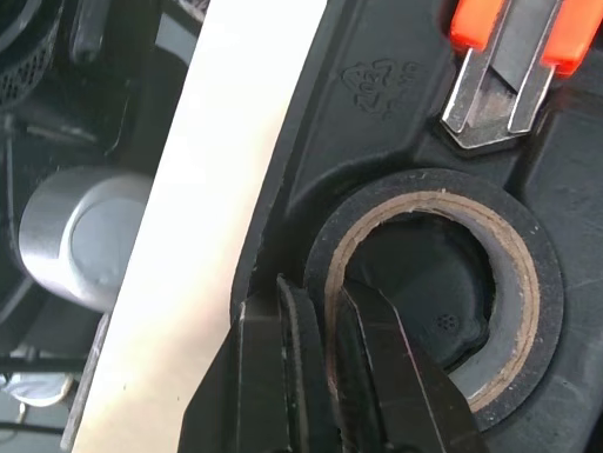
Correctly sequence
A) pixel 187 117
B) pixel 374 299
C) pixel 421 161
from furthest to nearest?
pixel 187 117
pixel 421 161
pixel 374 299

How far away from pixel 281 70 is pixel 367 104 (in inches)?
1.57

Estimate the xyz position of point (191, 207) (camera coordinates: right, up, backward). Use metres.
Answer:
(-0.033, 0.006, -0.140)

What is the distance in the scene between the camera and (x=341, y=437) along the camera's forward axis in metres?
0.08

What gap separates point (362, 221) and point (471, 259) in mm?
24

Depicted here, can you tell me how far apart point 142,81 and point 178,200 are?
14.9 centimetres

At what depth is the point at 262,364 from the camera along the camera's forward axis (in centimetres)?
6.6

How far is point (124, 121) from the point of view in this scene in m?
0.26

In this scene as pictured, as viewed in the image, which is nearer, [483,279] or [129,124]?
[483,279]

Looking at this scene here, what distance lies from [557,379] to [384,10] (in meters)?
0.09

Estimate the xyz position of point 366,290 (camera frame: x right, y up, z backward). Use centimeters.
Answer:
(1.2, -1.2, -8.8)

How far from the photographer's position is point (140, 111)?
266 mm

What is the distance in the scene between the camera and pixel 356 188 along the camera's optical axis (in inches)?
3.77

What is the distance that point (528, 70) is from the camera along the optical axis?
98mm

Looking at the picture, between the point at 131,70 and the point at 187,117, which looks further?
the point at 131,70

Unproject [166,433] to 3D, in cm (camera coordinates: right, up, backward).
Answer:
(-4.1, -6.2, -13.6)

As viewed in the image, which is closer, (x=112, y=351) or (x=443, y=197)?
(x=443, y=197)

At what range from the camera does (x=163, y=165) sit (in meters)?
0.14

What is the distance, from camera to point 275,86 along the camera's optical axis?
134 mm

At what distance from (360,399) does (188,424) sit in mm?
25

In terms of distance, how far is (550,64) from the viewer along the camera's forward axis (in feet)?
0.32

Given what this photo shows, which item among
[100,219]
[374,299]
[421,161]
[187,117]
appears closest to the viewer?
[374,299]

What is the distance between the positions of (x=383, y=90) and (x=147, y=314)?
0.311ft
